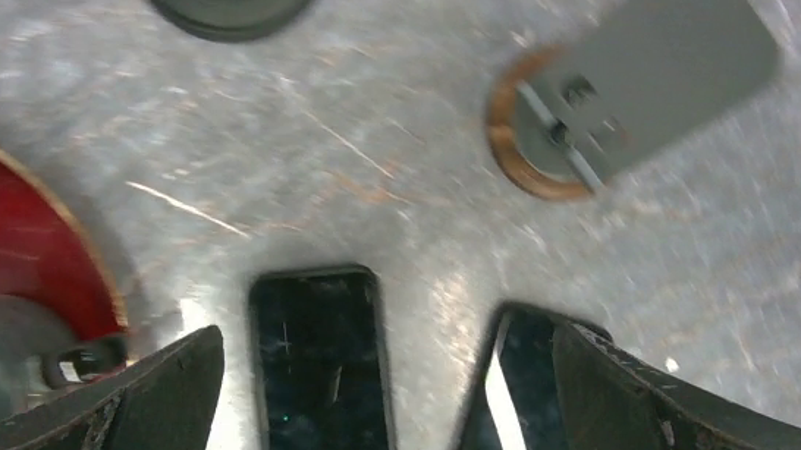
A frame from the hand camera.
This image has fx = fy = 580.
[request] How far across, left or right, is the black phone at pixel <324, 412> from the jaws (cm)? Reply in plain English.
[reply] Best guess: 3.7 centimetres left.
[request] how far is the hand from the red tray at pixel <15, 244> at the finger tips
Answer in cm. Reply in plain English.
[reply] The fingertips are 24.9 centimetres from the red tray.
[request] Distance of the black phone at pixel <324, 412> from the lens (cm)? Reply in plain English.
[reply] Approximately 32.0 centimetres.
